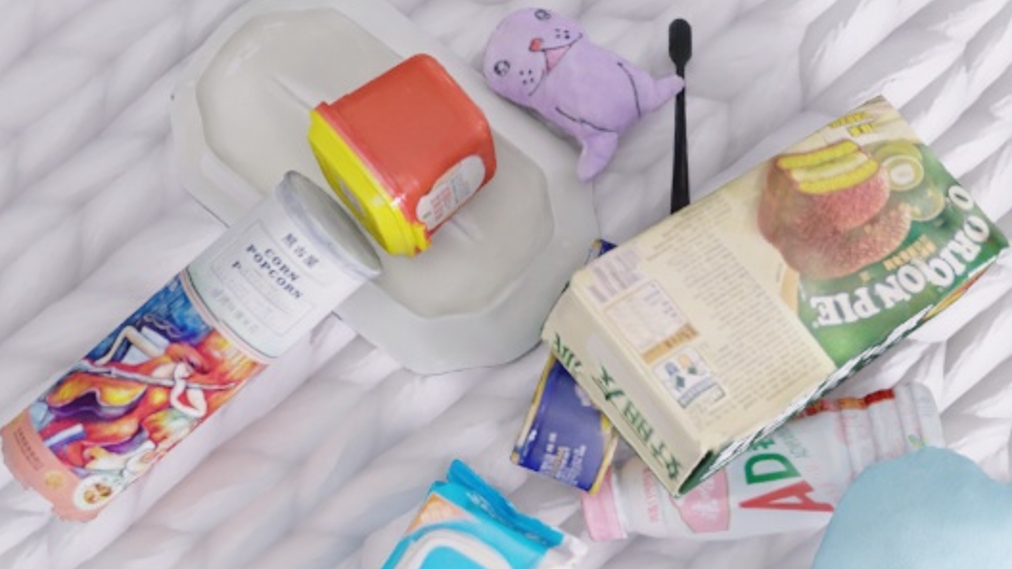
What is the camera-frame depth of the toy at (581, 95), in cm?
99.3
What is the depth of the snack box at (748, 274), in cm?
91.5
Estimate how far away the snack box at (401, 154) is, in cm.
92.9
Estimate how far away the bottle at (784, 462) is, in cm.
95.5
